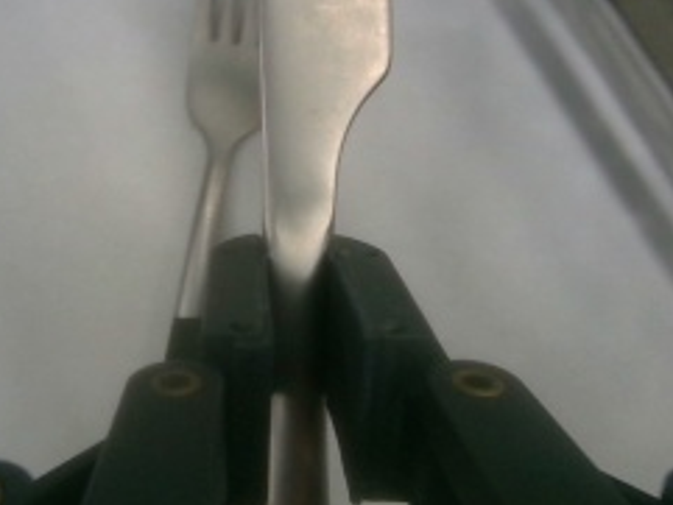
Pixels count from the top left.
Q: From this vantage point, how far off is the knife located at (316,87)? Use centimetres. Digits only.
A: 9.0
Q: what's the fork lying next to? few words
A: next to the knife
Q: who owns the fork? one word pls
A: Unknown
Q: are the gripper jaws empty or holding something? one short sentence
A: The jaws are closed on a piece of metal cutlery.
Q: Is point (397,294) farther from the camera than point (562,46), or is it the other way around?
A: point (562,46)
